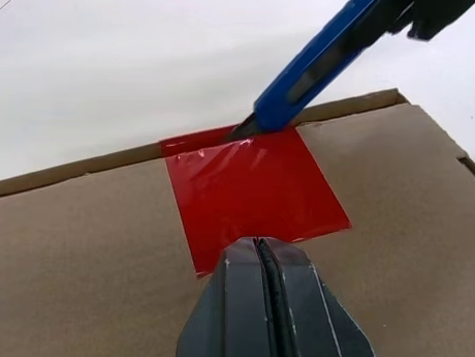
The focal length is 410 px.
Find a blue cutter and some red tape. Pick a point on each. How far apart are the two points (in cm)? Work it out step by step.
Blue cutter: at (327, 53), depth ≈ 14.3 cm
Red tape: at (252, 194), depth ≈ 13.1 cm
Gap in the image plane ≈ 5.8 cm
Depth gap = 14.3 − 13.1 = 1.2 cm
Total distance = √(gap in the image plane² + depth gap²) = √(5.8² + 1.2²) = 5.9 cm
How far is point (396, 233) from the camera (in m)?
0.121
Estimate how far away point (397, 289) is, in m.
0.109
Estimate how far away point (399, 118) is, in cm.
15.2
